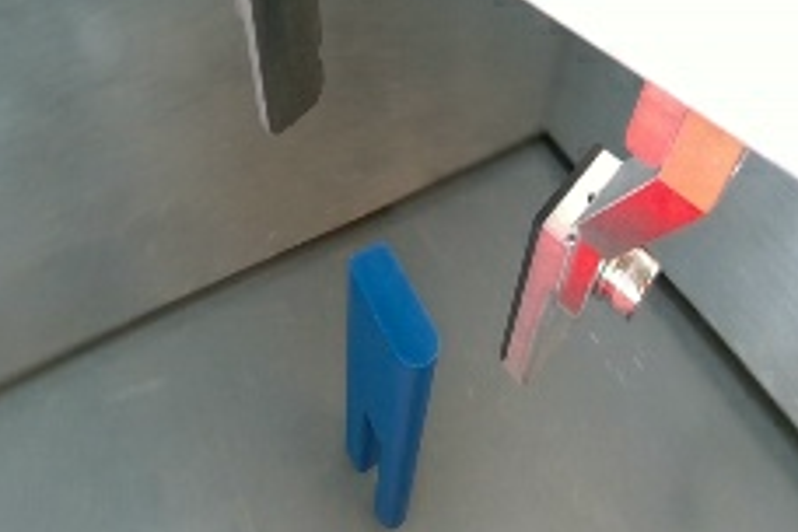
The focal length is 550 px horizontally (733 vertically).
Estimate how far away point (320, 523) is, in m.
0.24
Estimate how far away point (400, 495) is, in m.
0.22
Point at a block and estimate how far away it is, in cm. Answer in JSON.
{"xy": [393, 341], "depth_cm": 16.8}
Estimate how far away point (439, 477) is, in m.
0.26
